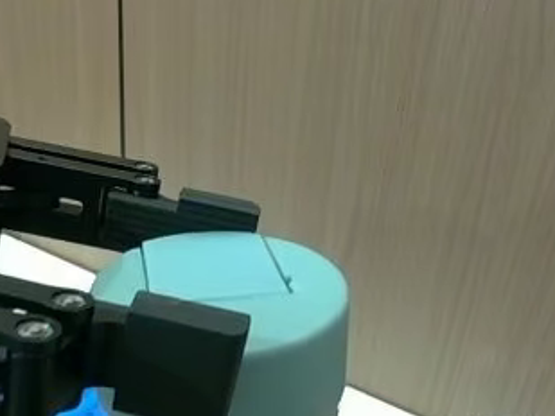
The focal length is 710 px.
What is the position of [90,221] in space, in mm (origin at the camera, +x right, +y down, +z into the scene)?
(-45, 3, 168)

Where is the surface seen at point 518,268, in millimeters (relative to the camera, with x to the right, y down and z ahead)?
(165, 43, 510)

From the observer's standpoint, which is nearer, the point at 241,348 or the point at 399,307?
the point at 241,348

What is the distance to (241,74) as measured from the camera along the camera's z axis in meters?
0.574

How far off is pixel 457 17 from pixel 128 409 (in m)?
0.419

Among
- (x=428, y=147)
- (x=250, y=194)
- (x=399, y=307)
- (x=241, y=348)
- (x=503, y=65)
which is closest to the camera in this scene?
(x=241, y=348)

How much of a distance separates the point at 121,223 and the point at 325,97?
0.393 m

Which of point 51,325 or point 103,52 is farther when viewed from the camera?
point 103,52

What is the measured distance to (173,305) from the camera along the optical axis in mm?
106

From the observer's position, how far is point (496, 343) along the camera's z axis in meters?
0.535

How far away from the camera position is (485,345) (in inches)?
21.25

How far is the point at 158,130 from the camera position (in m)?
0.636

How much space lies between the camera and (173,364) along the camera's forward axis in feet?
0.343

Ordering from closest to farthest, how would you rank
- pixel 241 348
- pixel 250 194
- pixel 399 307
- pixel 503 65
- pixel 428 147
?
pixel 241 348 → pixel 503 65 → pixel 428 147 → pixel 399 307 → pixel 250 194

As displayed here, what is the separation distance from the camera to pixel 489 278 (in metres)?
0.523

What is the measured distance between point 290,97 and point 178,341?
1.536ft

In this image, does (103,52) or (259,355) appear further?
(103,52)

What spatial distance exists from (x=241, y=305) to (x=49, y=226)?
8.2cm

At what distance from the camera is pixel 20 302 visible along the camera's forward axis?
110 millimetres

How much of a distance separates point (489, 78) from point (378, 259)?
0.523 ft

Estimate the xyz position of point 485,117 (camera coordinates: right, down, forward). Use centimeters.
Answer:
(13.4, -5.8, 48.9)

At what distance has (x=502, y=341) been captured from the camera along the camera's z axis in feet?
1.748

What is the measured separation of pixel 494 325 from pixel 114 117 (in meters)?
0.376
